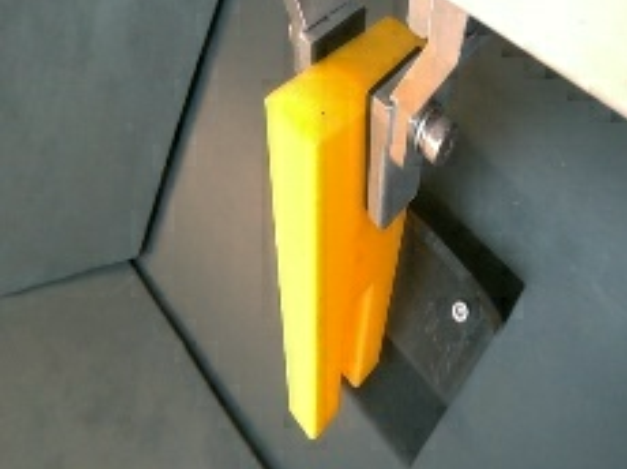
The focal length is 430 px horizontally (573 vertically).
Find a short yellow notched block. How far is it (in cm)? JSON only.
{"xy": [336, 265], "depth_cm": 15.7}
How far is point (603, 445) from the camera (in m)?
0.243
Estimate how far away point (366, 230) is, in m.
0.161
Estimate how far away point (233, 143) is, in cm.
35.9
